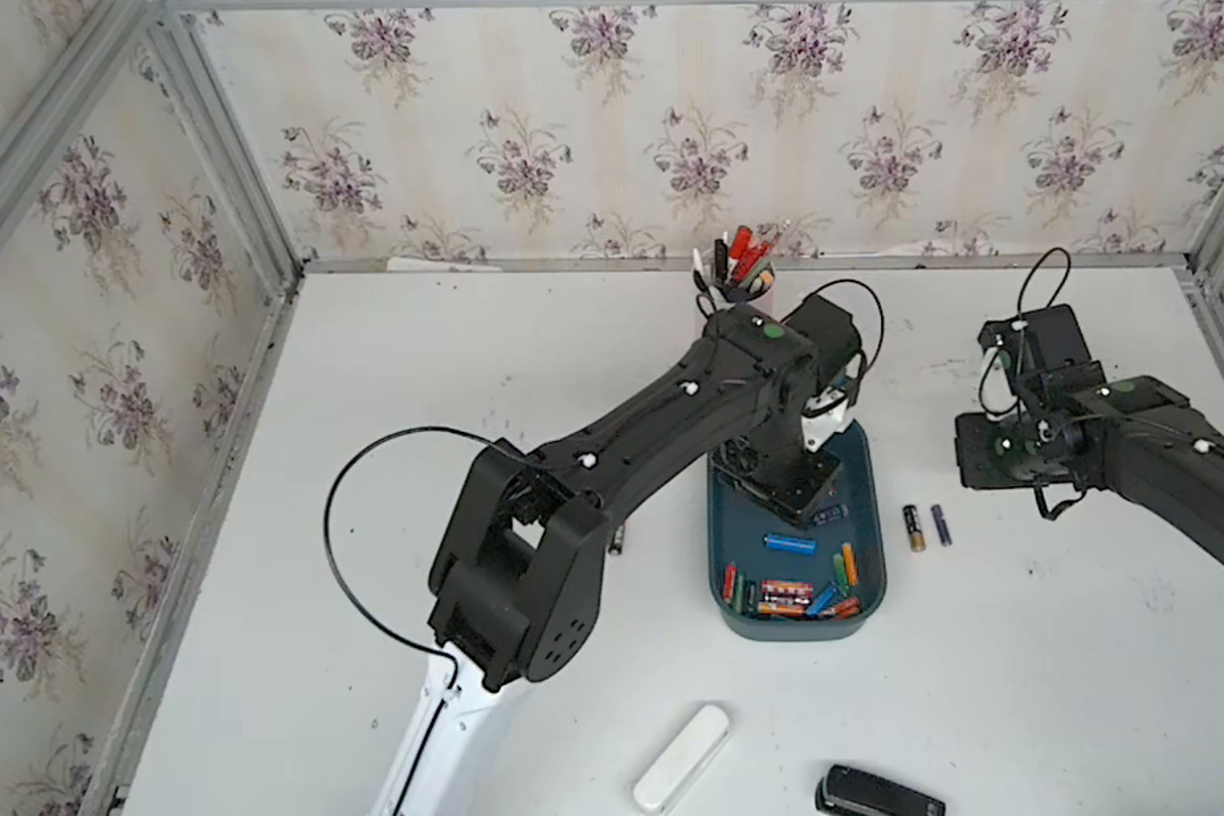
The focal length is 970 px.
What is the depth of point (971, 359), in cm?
113.8
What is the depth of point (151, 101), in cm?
99.8
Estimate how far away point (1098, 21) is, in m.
1.029
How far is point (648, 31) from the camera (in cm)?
103.6
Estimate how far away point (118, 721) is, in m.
0.909
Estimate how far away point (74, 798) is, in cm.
85.8
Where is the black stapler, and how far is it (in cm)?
(845, 791), 79.7 cm
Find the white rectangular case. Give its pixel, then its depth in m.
(700, 737), 0.827 m
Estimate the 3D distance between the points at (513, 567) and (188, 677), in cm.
52.6
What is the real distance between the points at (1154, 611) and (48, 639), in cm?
100.5
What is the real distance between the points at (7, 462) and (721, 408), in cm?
60.5
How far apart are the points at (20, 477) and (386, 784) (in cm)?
44.5
